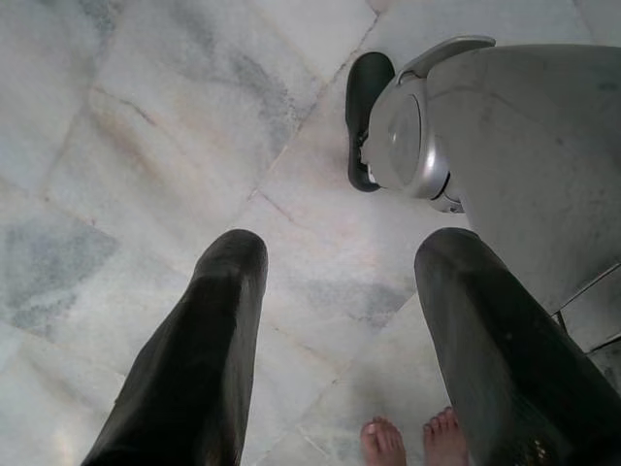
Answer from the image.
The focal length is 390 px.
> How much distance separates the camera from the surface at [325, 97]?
It's 54.5 cm away.
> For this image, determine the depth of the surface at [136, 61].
About 52.2 cm from the camera.
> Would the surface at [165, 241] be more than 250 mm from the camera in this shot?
Yes.
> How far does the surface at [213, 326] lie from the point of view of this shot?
Around 6.3 cm.
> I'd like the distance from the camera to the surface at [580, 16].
Roughly 52.0 cm from the viewpoint.
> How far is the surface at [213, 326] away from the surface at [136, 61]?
Close to 56.5 cm.
